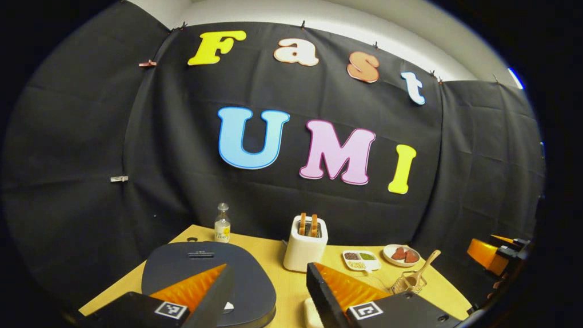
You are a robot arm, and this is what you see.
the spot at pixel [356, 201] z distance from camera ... 0.84 metres
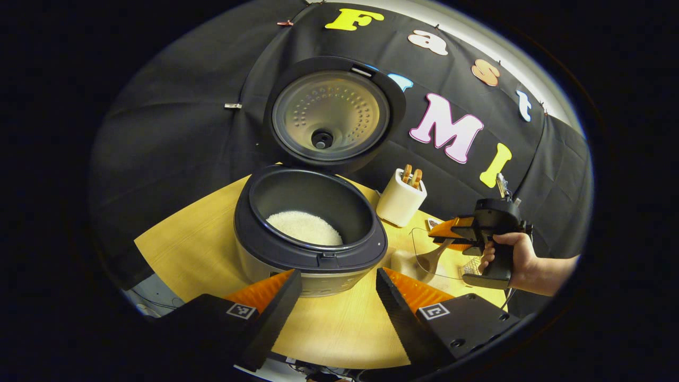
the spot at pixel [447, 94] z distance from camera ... 0.56 metres
